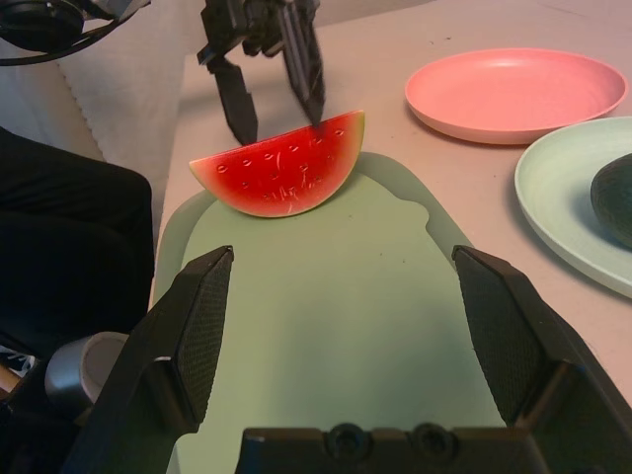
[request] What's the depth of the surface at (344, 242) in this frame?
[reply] The camera is 26.7 cm from the surface at (344, 242).
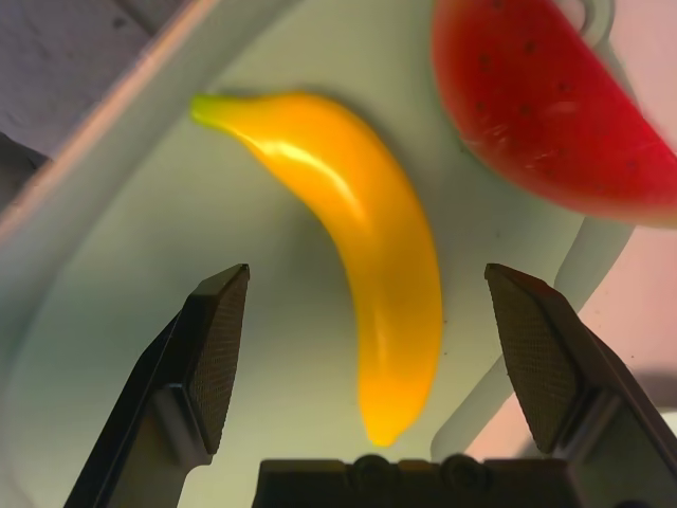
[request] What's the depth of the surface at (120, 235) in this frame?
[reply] The camera is 14.6 cm from the surface at (120, 235).
